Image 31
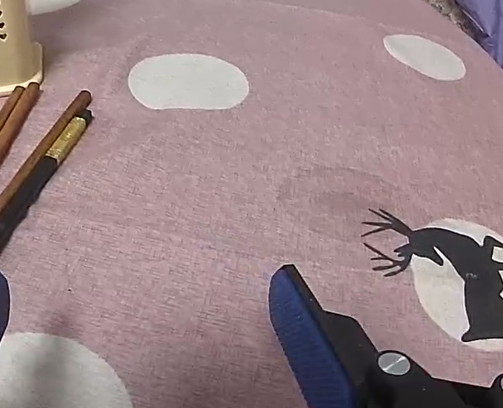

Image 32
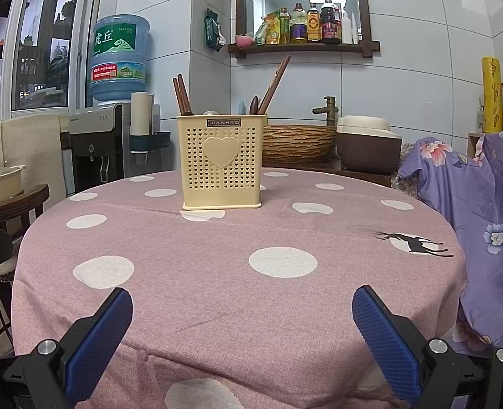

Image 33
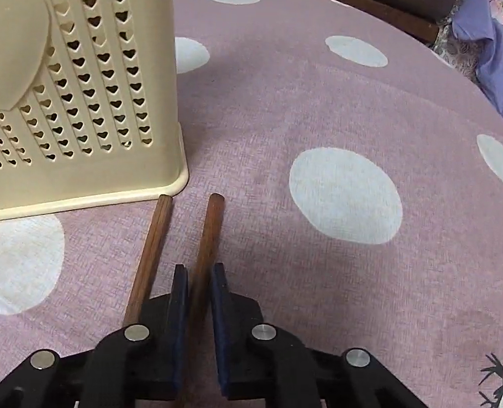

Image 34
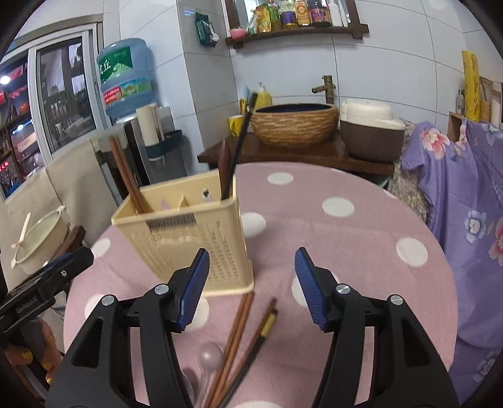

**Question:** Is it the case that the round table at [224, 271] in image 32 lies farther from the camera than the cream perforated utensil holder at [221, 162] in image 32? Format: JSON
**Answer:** {"answer": false}

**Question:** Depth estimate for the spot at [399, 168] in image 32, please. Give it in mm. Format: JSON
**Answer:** {"answer_mm": 810}

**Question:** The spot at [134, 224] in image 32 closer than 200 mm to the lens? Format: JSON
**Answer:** {"answer": false}

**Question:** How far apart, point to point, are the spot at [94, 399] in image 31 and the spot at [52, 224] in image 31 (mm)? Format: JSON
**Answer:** {"answer_mm": 78}

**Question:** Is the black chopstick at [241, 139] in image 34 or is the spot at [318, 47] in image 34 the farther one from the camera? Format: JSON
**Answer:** {"answer": "spot at [318, 47] in image 34"}

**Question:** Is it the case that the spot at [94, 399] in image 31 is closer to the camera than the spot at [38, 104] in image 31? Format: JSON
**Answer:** {"answer": true}

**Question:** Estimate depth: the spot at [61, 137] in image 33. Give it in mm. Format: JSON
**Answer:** {"answer_mm": 104}

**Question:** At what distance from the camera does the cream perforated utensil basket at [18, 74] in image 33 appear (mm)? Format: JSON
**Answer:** {"answer_mm": 74}

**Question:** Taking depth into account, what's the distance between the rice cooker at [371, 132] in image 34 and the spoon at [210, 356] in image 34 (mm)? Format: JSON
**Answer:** {"answer_mm": 625}

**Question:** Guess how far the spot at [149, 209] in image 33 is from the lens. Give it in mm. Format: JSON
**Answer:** {"answer_mm": 145}

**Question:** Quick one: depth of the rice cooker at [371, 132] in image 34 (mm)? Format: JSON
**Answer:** {"answer_mm": 462}

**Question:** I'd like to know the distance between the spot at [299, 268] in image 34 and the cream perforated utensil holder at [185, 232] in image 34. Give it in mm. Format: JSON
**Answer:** {"answer_mm": 119}

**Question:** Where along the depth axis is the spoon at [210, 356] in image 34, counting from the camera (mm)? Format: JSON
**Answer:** {"answer_mm": 166}

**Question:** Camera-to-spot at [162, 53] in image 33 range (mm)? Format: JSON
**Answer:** {"answer_mm": 91}

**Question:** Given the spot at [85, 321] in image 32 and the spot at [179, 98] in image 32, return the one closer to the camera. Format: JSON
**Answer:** {"answer": "spot at [85, 321] in image 32"}

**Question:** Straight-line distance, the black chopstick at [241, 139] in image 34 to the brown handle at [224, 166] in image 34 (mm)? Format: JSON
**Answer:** {"answer_mm": 35}

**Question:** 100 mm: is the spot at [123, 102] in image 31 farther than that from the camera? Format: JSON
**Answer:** {"answer": true}

